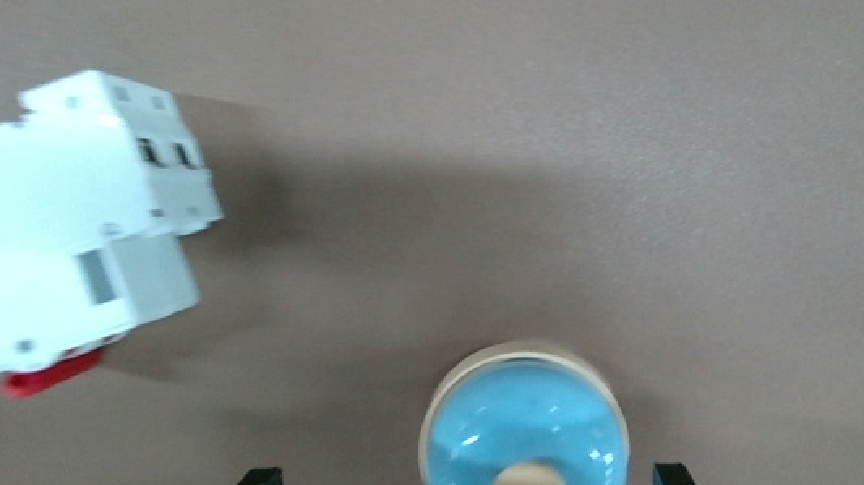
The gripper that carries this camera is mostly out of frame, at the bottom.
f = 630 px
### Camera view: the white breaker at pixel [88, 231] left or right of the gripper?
Left, I think.

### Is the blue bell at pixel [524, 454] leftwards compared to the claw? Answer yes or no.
no

